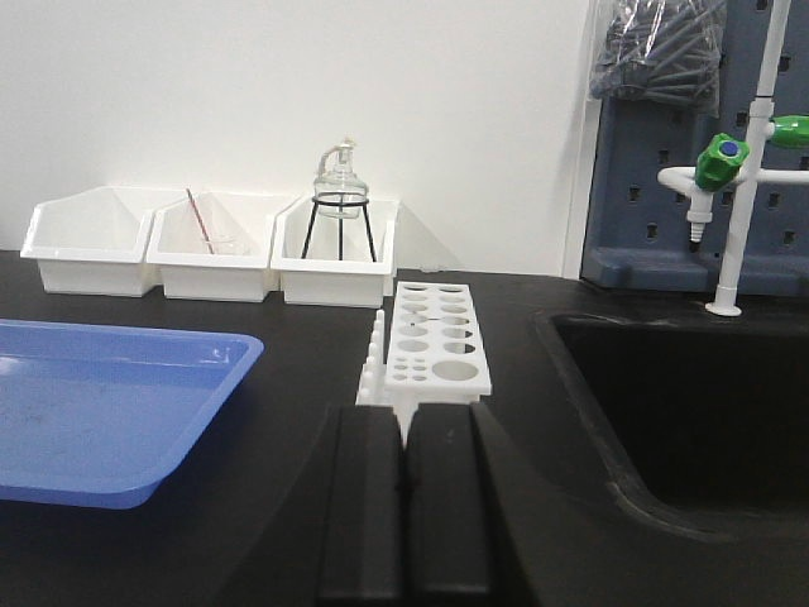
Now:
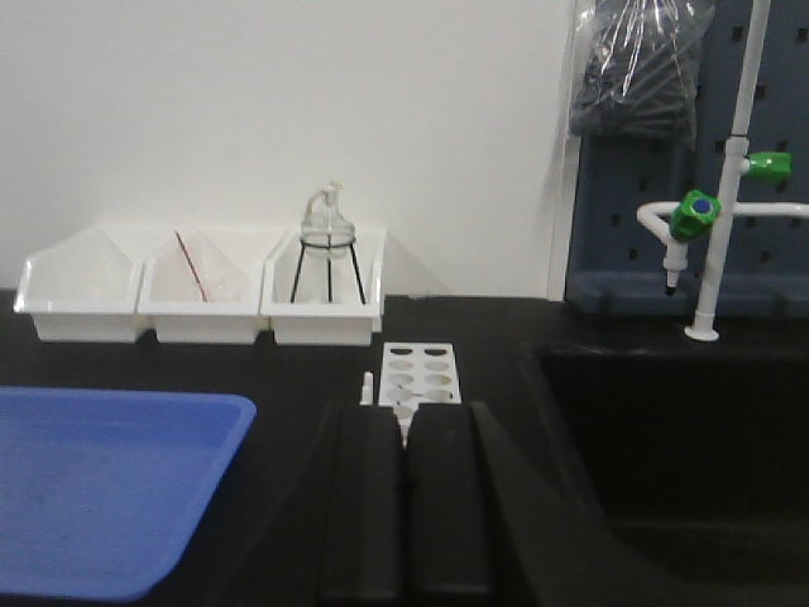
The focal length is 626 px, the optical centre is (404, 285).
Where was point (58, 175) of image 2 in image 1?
[71, 133]
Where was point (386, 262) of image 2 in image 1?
[398, 233]
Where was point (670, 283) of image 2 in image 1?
[694, 238]
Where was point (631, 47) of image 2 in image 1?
[655, 8]
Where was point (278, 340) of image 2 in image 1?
[287, 299]
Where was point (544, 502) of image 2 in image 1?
on the gripper
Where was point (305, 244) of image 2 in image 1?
[317, 202]
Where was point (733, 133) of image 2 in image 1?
[758, 94]
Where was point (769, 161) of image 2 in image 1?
[794, 124]
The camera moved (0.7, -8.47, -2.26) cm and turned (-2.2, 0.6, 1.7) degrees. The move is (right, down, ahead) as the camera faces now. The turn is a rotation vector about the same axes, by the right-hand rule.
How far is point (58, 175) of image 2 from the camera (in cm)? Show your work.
Match in image 1: (71, 133)
Lens distortion: small
Without the rotation = (71, 133) rotated by (2.2, -0.6, -1.7) degrees = (54, 117)
Parallax in y = 117 − 175 = -58 px
Pixels from centre = 117 − 285 = -168 px
Depth = (focal length × move down − pixels from centre × move ahead) ÷ parallax = (626 × (-8.47) − (-168) × (-2.26)) ÷ (-58) = (-5302.22 − 379.68) ÷ (-58) = -5681.9 ÷ (-58) = 98.0 cm
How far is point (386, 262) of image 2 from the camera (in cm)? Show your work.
Match in image 1: (398, 233)
Lens distortion: small
Without the rotation = (398, 233) rotated by (2.2, -0.6, -1.7) degrees = (390, 209)
Parallax in y = 209 − 262 = -53 px
Pixels from centre = 209 − 285 = -76 px
Depth = (focal length × move down − pixels from centre × move ahead) ÷ parallax = (626 × (-8.47) − (-76) × (-2.26)) ÷ (-53) = (-5302.22 − 171.76) ÷ (-53) = -5473.98 ÷ (-53) = 103.3 cm
